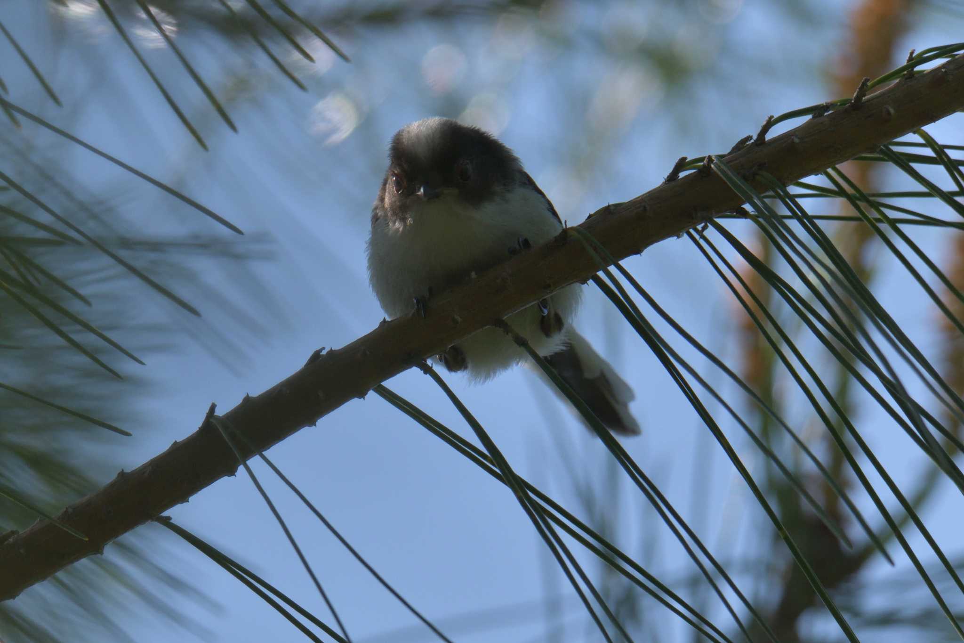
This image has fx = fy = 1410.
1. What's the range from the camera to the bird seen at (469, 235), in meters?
0.321 m
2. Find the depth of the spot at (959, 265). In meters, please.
0.295 m
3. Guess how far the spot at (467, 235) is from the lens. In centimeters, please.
32.1 cm
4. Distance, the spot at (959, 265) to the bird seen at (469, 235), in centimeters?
10.6 cm
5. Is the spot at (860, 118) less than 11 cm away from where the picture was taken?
No
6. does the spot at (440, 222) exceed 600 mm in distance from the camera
No
